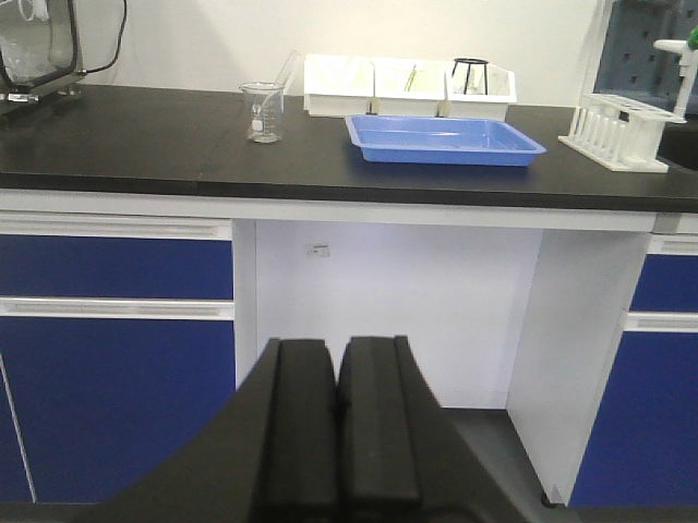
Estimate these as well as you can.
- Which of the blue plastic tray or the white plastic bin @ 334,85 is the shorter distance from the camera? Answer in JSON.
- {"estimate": "blue plastic tray"}
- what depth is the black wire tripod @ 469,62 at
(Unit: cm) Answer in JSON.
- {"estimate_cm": 122.4}
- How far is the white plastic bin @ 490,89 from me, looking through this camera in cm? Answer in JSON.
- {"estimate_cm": 130.2}
